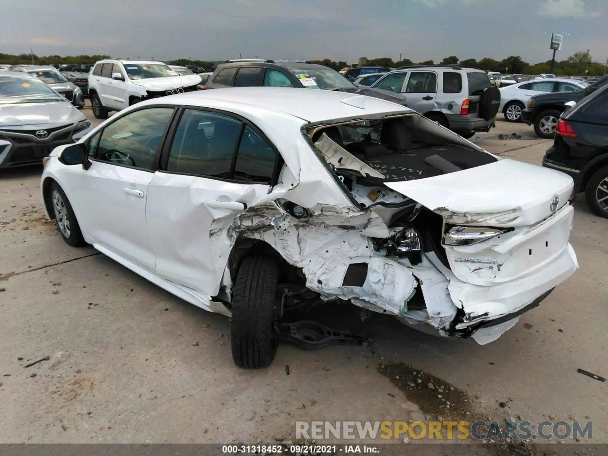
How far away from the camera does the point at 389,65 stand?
2074 inches

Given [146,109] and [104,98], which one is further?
[104,98]

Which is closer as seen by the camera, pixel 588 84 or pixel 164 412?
pixel 164 412

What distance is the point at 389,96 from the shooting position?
881 cm

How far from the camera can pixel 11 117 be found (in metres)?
7.05

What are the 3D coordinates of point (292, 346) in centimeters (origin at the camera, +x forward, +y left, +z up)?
(304, 8, -82)

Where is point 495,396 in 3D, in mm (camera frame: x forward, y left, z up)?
(2588, -1129, -996)

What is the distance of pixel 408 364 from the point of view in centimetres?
285

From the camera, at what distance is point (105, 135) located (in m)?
3.79

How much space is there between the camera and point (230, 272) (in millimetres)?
2822

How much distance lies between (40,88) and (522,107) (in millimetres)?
14132

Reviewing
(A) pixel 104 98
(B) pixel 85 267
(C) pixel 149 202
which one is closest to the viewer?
(C) pixel 149 202

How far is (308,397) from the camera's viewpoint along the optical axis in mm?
2568

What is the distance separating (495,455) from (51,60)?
222 ft

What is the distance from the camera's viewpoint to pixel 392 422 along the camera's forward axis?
7.86ft

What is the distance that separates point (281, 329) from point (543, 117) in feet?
37.8

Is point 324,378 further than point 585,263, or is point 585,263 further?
point 585,263

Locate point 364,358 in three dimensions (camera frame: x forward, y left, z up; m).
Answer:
(2.90, -0.40, -0.87)

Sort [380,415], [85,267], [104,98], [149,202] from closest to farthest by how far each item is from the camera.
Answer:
[380,415]
[149,202]
[85,267]
[104,98]

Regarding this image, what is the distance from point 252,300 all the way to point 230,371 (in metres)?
0.54

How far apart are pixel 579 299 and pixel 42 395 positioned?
3.99m

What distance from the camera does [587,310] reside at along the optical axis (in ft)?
11.4

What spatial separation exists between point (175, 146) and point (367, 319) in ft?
6.23
